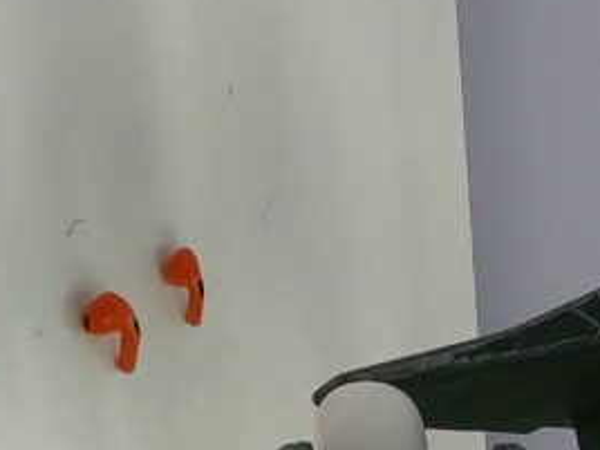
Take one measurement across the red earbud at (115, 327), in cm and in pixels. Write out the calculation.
Real size ≈ 2.4 cm
Edges: (94, 301), (137, 352)
Size in pixels = √((137 − 94)² + (352 − 301)²) = 67 px
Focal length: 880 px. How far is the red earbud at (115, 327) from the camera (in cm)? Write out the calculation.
Depth = focal length × real size / size in pixels = 880 × 2.4 / 67 = 31.5 cm
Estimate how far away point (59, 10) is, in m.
0.28
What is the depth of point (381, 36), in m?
0.57
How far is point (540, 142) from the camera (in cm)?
78.9
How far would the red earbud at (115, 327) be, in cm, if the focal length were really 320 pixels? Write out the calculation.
Depth = focal length × real size / size in pixels = 320 × 2.4 / 67 = 11.5 cm
